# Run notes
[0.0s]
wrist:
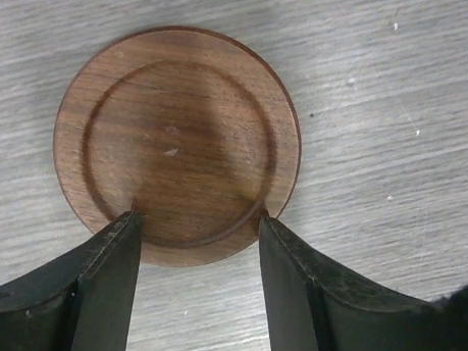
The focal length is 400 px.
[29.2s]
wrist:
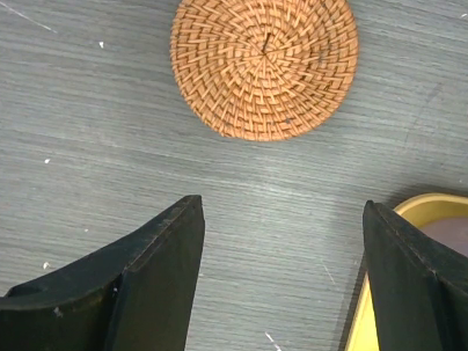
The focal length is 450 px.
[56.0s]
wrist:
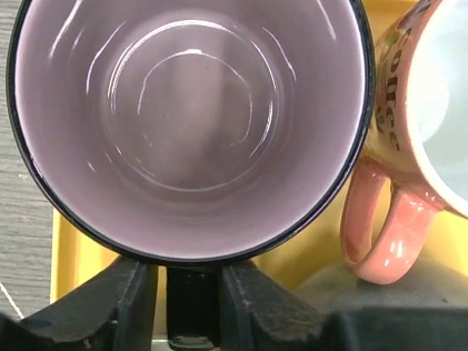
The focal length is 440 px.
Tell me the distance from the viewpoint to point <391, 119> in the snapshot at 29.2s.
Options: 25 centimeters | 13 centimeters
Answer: 25 centimeters
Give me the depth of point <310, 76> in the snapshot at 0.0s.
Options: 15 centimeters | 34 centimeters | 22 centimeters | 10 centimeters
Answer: 15 centimeters
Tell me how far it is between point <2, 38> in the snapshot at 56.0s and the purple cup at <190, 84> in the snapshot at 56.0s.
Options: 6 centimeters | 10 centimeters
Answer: 10 centimeters
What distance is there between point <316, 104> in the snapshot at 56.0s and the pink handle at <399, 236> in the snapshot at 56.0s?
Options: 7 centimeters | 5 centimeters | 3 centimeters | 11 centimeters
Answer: 5 centimeters
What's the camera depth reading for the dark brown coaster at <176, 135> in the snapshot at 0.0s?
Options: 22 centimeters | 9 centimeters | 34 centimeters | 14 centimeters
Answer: 14 centimeters
